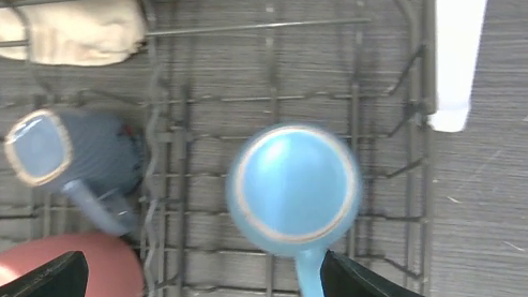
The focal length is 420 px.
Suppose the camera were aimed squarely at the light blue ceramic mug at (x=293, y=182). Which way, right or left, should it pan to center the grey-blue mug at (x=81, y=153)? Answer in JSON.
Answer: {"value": "left"}
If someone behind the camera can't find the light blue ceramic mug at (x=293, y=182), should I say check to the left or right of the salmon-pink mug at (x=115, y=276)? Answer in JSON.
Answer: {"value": "right"}
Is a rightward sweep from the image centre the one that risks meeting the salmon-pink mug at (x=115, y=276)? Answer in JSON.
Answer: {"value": "no"}
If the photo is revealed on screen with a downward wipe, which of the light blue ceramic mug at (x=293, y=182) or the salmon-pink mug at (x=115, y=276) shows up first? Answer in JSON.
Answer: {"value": "the light blue ceramic mug"}
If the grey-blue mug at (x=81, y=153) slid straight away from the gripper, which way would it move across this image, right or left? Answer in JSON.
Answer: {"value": "left"}
